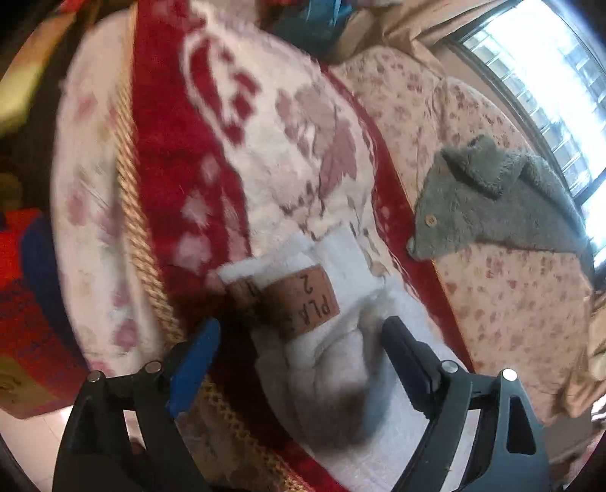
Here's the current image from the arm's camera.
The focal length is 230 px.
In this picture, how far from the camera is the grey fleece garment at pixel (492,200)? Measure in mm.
398 millimeters
